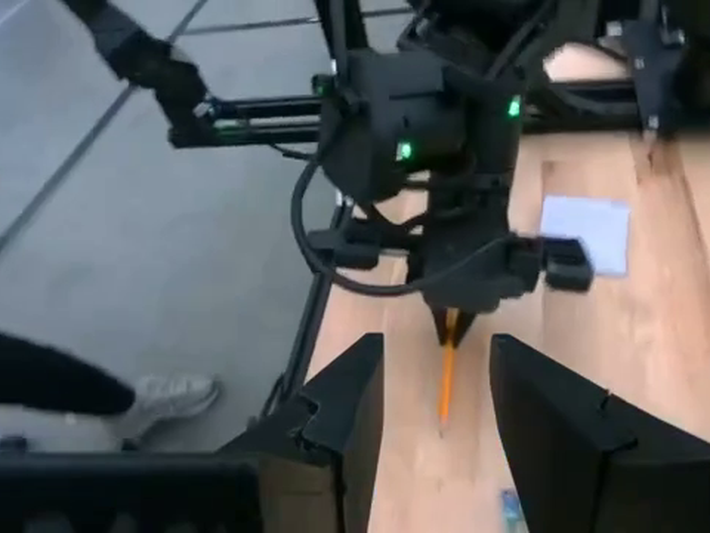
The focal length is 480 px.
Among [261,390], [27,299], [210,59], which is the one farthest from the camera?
[210,59]

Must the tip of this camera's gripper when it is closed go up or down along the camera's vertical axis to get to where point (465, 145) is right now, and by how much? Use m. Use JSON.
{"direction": "up", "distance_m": 0.089}

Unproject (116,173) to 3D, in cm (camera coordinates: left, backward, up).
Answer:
(101.1, -213.4, 39.4)

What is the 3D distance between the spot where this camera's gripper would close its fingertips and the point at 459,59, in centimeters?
19.8

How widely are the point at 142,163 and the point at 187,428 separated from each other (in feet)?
4.19

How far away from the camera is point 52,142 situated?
7.899 ft

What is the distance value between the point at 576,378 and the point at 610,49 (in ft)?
2.10

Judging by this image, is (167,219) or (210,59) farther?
(210,59)

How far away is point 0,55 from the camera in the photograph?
10.441 feet

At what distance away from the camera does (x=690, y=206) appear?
42.3cm

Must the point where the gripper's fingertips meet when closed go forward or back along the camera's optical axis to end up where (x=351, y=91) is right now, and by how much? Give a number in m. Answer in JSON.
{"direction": "forward", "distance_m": 0.137}

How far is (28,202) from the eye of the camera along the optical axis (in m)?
2.15

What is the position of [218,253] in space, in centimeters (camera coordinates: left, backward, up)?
(46.4, -169.5, 4.3)

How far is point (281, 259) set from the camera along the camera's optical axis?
1.61 meters

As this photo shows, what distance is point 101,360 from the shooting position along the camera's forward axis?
1.53 m

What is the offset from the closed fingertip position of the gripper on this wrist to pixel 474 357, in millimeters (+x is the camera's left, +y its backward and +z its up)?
(-79, -281, -56)

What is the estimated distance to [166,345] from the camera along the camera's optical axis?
150.8cm

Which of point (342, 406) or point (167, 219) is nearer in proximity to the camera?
point (342, 406)

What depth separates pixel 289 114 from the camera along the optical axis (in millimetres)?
644

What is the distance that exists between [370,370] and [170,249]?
70.84 inches

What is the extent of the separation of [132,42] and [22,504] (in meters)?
0.60

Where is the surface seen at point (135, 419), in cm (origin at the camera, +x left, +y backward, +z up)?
(56.5, -128.8, -39.7)

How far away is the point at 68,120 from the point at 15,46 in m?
1.22

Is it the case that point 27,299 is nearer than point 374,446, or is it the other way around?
point 374,446

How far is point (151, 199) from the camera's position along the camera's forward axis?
6.457ft

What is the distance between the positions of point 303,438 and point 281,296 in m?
1.47

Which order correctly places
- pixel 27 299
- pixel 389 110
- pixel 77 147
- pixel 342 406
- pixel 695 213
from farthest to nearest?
pixel 77 147
pixel 27 299
pixel 695 213
pixel 389 110
pixel 342 406
